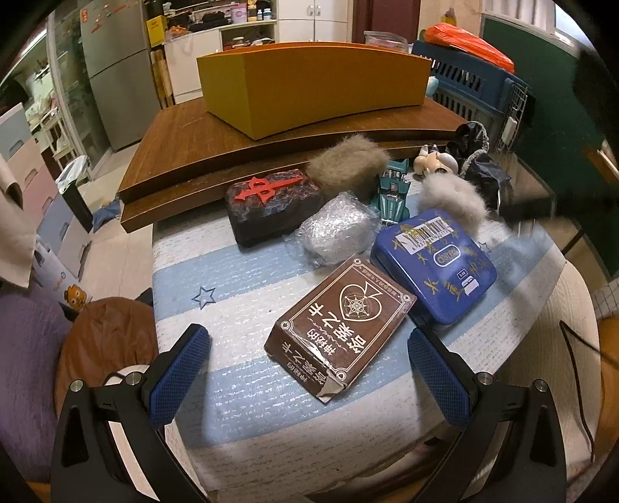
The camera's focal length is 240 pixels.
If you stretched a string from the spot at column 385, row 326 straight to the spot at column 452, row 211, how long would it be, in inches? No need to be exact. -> 4 inches
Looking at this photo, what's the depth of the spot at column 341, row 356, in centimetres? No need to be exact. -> 9 centimetres
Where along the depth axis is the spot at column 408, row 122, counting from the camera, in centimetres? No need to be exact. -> 19 centimetres
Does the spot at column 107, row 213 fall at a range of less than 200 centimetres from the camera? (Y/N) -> Y
